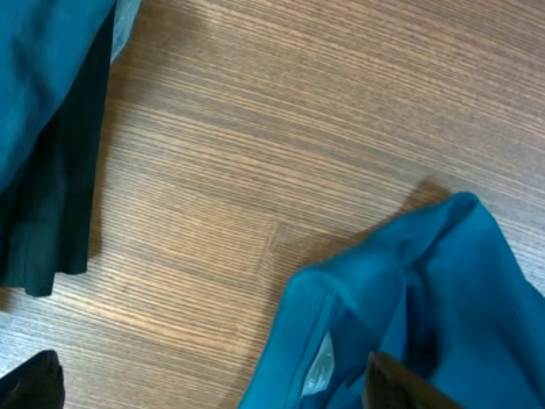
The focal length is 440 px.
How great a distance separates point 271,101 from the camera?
0.274 meters

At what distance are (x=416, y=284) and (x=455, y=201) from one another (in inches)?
2.32

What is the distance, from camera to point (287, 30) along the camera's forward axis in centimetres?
27.1

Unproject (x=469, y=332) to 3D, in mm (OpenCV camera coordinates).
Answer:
(129, 84, 305)

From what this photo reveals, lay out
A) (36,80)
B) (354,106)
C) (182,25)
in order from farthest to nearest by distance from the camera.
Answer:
(354,106) → (182,25) → (36,80)

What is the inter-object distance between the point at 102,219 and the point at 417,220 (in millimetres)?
200

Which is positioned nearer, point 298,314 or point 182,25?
point 182,25

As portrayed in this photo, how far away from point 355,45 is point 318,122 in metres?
0.051

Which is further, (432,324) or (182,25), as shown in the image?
(432,324)

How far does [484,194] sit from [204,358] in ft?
0.701

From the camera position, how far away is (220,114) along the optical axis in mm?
270

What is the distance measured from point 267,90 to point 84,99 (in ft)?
0.353

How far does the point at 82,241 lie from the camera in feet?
0.818

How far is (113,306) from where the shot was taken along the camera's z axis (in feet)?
0.900

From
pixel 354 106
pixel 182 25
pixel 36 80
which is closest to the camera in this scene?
pixel 36 80

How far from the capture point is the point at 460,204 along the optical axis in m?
0.293

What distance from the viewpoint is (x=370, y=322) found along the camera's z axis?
29.3 centimetres

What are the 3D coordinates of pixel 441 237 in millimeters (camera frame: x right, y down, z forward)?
(107, 21, 297)

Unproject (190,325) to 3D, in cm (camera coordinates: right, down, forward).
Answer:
(-5.4, 8.0, 28.5)

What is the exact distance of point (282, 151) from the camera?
0.918ft

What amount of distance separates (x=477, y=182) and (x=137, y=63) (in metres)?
0.229

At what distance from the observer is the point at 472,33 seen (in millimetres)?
290
